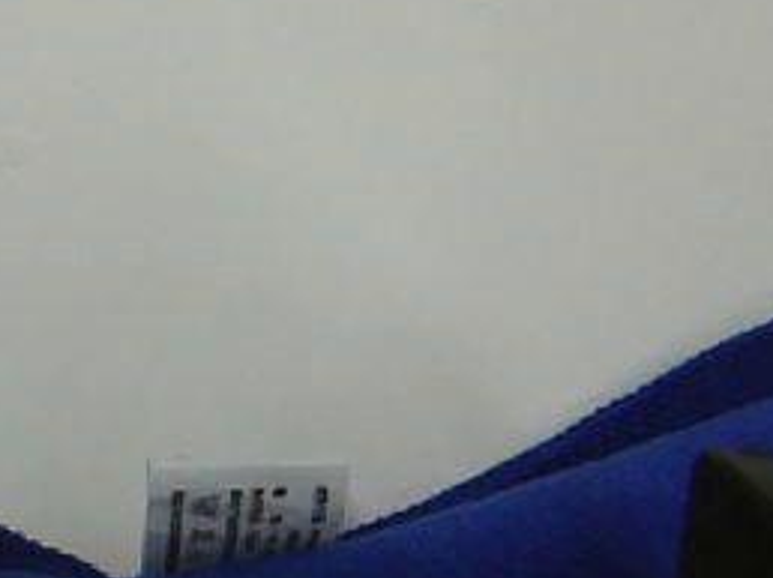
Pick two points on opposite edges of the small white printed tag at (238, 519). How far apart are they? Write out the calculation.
Real size ≈ 2.9 cm
Edge pixels: (147, 522), (344, 517)
Size in pixels = sqrt((344 - 147)^2 + (522 - 517)^2) = 197 px
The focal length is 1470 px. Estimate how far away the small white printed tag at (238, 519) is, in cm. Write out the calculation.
Distance = focal length * real size / size in pixels = 1470 * 2.9 / 197 = 21.6 cm
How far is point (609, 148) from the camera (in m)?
0.263
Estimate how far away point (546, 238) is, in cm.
25.1
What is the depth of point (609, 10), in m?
0.285
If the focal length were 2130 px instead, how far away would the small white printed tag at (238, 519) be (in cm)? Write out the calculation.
Distance = focal length * real size / size in pixels = 2130 * 2.9 / 197 = 31.4 cm
